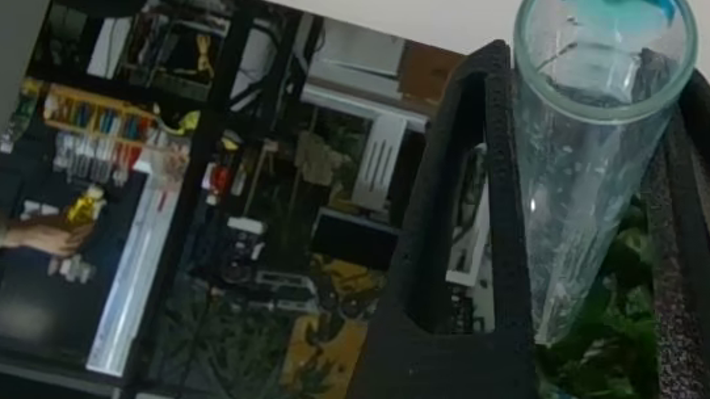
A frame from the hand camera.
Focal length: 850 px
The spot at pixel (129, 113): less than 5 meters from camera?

Yes.

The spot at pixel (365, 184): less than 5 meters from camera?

Yes.

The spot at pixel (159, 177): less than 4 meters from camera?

Yes.

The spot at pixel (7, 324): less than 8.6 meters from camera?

Yes.

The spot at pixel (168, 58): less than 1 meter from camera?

No.

